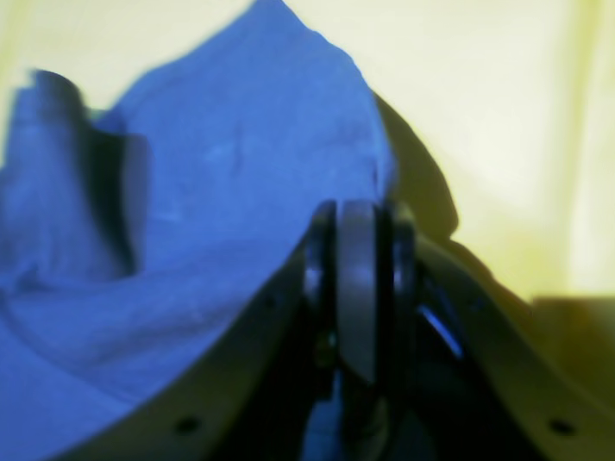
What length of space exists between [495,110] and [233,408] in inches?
6.34

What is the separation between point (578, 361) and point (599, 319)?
1.7 centimetres

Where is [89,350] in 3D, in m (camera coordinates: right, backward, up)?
(-0.074, -0.171, -0.041)

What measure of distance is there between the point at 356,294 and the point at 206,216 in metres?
0.10

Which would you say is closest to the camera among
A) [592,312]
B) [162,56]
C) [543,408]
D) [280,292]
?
[543,408]

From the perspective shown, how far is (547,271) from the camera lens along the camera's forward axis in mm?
161

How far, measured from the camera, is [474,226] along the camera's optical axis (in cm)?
17.1

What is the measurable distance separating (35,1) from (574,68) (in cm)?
23.9

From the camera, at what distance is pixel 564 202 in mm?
166

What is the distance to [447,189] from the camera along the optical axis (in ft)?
0.58

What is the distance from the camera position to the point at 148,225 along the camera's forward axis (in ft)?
0.59

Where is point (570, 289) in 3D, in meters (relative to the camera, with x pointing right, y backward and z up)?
(0.094, -0.158, -0.021)

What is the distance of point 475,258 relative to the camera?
168 millimetres

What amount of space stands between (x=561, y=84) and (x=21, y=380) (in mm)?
229

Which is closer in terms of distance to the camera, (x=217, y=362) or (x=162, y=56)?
(x=217, y=362)

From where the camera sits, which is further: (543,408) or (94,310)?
(94,310)

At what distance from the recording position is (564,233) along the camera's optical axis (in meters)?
0.16

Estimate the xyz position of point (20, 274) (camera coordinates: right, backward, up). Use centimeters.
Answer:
(-10.4, -18.7, -1.7)

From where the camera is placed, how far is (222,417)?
0.195 feet

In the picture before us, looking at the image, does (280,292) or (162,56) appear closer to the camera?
(280,292)

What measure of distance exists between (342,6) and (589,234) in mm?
138

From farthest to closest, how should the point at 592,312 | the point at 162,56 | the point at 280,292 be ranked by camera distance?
the point at 162,56
the point at 592,312
the point at 280,292

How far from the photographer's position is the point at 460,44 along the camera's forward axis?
7.47 inches
